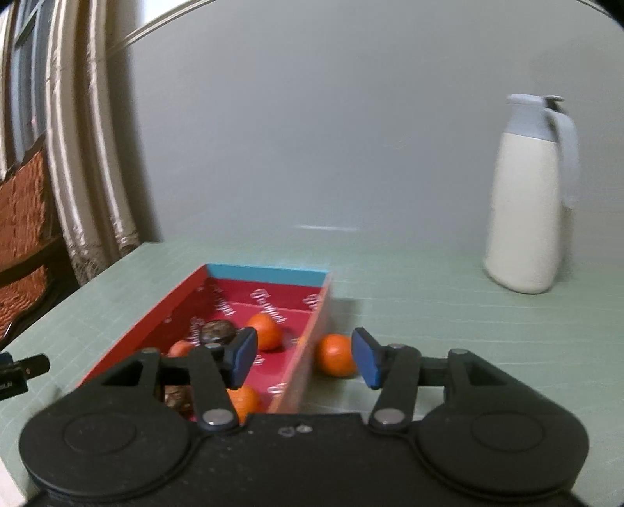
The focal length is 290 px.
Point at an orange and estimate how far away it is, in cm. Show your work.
Location: (334, 360)
Edge pixels: (329, 334), (339, 377)
Size in the image = √((339 − 329)² + (377 − 334)²) = 44 px
True size ≈ 3.9 cm
Distance = focal length × true size / size in the image = 290 × 3.9 / 44 = 25.7 cm
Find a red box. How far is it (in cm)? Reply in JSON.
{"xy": [219, 291], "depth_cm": 37.1}
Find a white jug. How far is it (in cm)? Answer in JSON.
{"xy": [538, 168], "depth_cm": 24.7}
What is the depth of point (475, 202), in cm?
41.3
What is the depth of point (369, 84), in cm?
39.0
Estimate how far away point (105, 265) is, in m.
0.609
